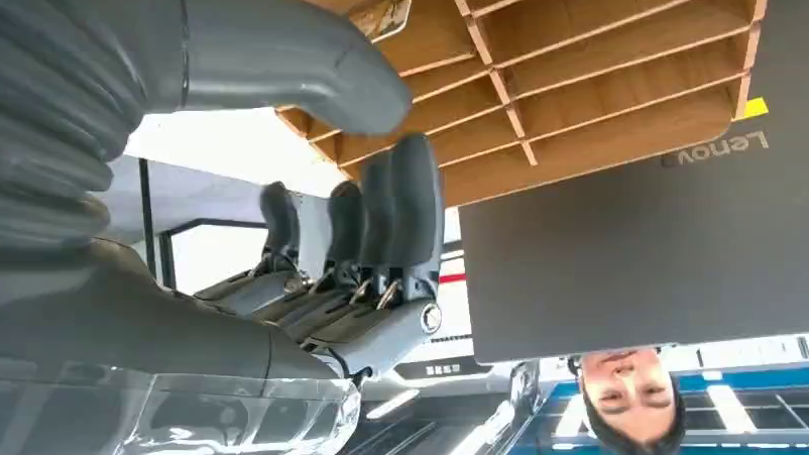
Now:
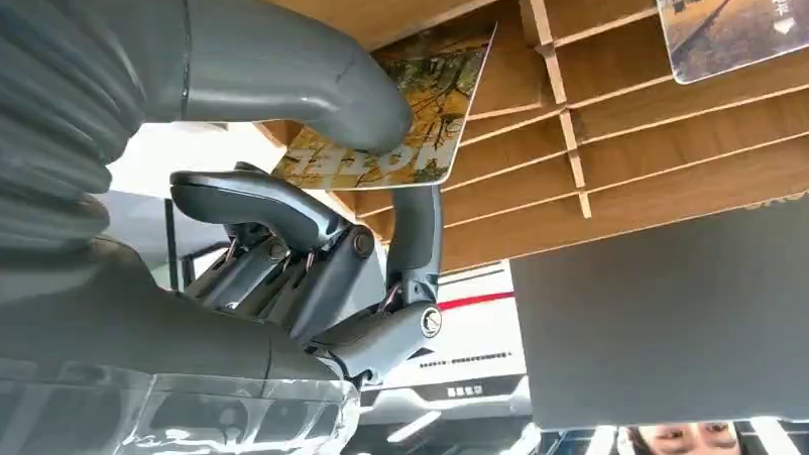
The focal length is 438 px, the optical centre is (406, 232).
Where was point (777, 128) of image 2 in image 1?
[681, 82]
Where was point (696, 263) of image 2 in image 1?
[627, 212]
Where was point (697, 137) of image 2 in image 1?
[618, 90]
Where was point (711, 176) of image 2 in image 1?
[633, 126]
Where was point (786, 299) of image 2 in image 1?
[699, 241]
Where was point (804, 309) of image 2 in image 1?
[713, 250]
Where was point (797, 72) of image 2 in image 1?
[689, 29]
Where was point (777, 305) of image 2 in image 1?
[691, 247]
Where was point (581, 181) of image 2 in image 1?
[521, 131]
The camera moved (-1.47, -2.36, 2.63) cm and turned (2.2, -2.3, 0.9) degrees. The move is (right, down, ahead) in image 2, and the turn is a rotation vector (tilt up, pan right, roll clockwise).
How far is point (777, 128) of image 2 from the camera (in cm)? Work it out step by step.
Match in image 1: (681, 82)
Lens distortion: small
Corrected for the turn = (681, 82) rotated by (-2.2, 2.3, -0.9) degrees = (700, 92)
Parallax in x = 700 - 777 = -77 px
Pixels from centre = 700 - 406 = 294 px
Depth = (focal length * move right - pixels from centre * move ahead) / parallax = (438 * (-1.47) - 294 * 2.63) / (-77) = (-643.86 - 773.22) / (-77) = -1417.08 / (-77) = 18.4 cm
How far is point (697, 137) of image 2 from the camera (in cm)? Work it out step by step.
Match in image 1: (618, 90)
Lens distortion: small
Corrected for the turn = (618, 90) rotated by (-2.2, 2.3, -0.9) degrees = (635, 102)
Parallax in x = 635 - 697 = -62 px
Pixels from centre = 635 - 406 = 229 px
Depth = (focal length * move right - pixels from centre * move ahead) / parallax = (438 * (-1.47) - 229 * 2.63) / (-62) = (-643.86 - 602.27) / (-62) = -1246.13 / (-62) = 20.1 cm
